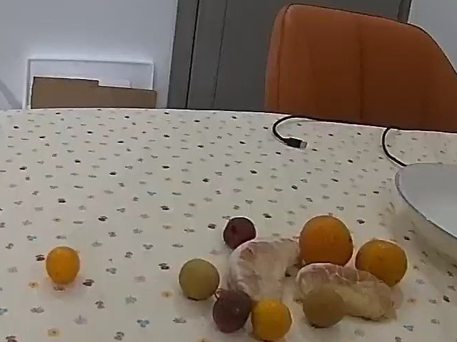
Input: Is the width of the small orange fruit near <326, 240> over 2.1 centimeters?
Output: yes
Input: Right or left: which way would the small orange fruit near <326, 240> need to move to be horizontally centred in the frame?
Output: left
